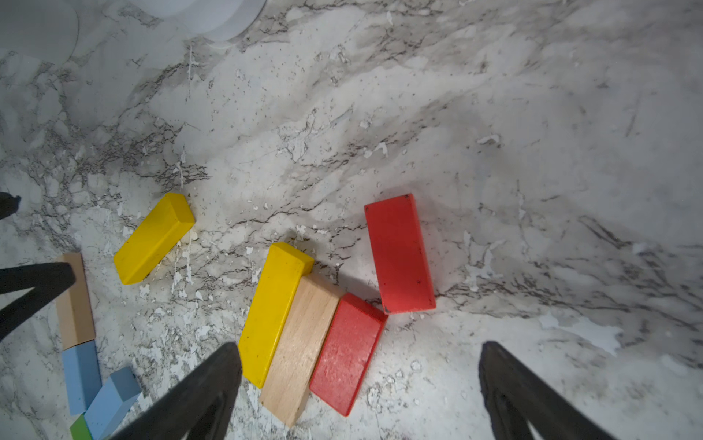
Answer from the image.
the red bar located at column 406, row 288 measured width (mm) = 29
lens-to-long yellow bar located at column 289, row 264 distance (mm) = 166
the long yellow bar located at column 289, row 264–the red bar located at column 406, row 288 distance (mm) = 78
